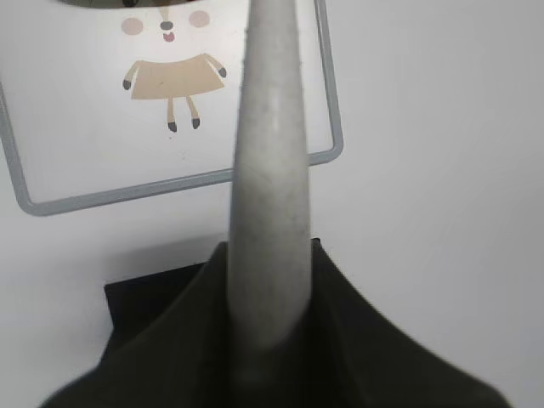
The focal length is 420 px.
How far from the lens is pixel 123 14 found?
0.889ft

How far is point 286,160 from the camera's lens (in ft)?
0.28

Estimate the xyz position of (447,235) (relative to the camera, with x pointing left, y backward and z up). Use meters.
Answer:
(-0.137, -0.330, -0.037)

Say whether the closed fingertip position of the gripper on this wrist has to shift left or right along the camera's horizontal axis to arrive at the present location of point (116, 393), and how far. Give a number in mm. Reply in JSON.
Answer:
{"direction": "left", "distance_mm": 20}

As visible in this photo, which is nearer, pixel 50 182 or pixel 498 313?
pixel 50 182

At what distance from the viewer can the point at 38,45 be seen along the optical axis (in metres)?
0.27

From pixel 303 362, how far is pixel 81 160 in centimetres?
23.8

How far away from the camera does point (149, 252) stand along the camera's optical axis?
296 millimetres

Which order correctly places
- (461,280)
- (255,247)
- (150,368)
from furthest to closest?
(461,280)
(255,247)
(150,368)

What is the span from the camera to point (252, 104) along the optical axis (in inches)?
3.47

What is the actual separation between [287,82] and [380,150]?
237 millimetres

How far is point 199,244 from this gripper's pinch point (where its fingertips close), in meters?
0.19

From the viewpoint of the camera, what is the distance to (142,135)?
281 mm

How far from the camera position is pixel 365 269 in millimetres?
322

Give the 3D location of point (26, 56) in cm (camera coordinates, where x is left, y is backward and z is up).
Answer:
(15.6, -26.5, 8.3)

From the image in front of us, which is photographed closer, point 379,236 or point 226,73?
point 226,73

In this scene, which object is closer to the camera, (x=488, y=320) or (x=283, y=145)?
(x=283, y=145)

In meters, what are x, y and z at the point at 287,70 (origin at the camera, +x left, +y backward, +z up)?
(-0.003, -0.089, 0.025)

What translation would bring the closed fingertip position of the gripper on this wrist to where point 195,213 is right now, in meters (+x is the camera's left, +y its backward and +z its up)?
(0.055, -0.177, 0.007)

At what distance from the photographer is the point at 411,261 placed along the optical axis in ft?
1.07

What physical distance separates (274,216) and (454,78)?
0.28 metres

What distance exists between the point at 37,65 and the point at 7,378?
0.703 ft

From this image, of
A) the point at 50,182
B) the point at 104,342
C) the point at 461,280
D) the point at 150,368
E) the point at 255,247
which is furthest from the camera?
the point at 461,280

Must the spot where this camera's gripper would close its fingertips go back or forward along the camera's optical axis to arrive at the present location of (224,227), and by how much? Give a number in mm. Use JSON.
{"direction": "forward", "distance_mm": 181}

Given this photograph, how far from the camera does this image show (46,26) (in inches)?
10.43

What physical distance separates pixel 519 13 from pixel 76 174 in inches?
13.45

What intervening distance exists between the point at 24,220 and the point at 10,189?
0.02 metres
